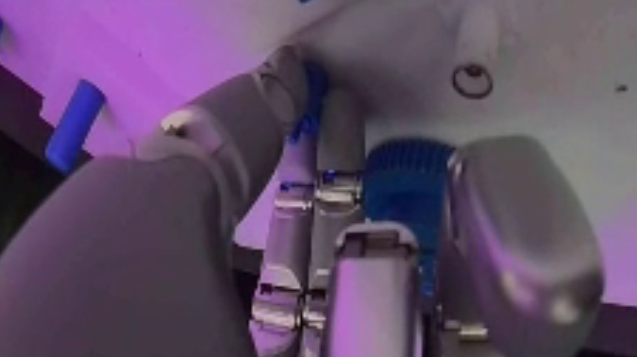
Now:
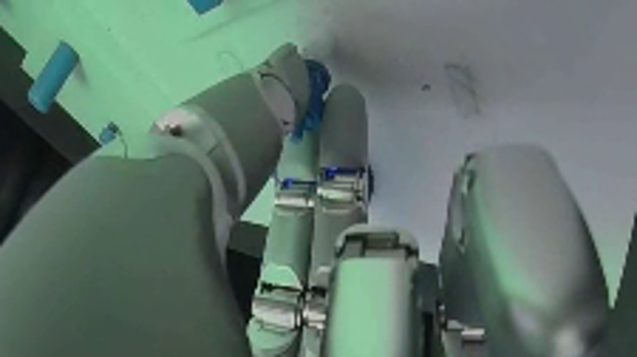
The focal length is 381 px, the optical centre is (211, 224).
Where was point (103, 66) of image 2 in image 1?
[136, 104]
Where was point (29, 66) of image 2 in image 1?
[48, 113]
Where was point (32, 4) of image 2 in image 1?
[41, 38]
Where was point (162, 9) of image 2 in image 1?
[217, 13]
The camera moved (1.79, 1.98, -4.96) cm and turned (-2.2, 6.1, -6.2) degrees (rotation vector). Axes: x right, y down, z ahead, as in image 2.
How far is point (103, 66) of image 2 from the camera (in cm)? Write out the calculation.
Match in image 1: (136, 104)
Lens distortion: too large to triangulate
Estimated depth ≈ 22.3 cm
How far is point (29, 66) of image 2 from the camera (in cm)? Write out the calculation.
Match in image 1: (48, 113)
Lens distortion: too large to triangulate
Estimated depth ≈ 29.7 cm
